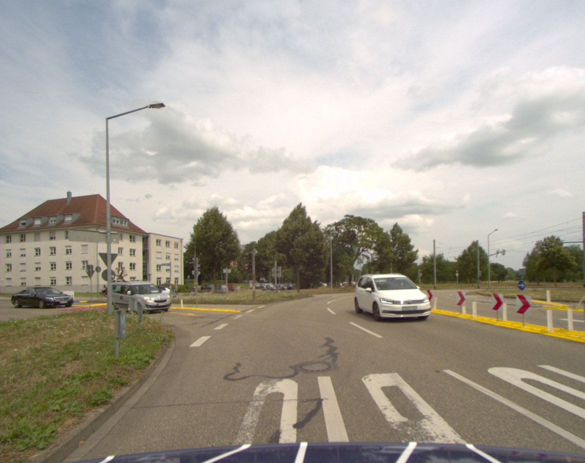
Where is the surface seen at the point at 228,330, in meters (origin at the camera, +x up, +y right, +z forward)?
(-3.41, -2.16, 10.78)

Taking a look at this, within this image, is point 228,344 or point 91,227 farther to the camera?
point 91,227

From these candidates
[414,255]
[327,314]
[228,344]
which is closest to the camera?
[228,344]

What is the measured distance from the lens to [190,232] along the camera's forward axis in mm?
45046

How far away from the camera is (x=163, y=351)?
23.9 ft

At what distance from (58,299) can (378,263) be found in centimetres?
4377

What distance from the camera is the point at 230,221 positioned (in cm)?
4445

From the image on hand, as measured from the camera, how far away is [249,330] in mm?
10787

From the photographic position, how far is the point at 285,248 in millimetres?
42874

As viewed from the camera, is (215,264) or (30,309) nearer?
(30,309)

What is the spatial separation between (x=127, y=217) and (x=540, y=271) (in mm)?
81388

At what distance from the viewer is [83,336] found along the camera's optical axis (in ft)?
32.2

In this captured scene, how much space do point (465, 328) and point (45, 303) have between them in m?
25.9

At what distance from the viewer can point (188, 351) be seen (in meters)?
7.54

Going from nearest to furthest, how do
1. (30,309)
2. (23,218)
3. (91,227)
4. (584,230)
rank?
(30,309) → (584,230) → (91,227) → (23,218)

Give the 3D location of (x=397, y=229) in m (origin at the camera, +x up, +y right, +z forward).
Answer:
(0.17, 17.77, 54.49)

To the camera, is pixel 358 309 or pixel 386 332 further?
pixel 358 309

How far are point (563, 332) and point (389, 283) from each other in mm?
6074

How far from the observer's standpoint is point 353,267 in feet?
165

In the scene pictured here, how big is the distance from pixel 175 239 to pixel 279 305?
6018cm

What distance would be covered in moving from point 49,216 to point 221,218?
125 ft

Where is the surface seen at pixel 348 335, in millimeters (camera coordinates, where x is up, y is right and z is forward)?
(-2796, 1540, 8316)

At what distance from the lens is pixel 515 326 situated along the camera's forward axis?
8.50 m
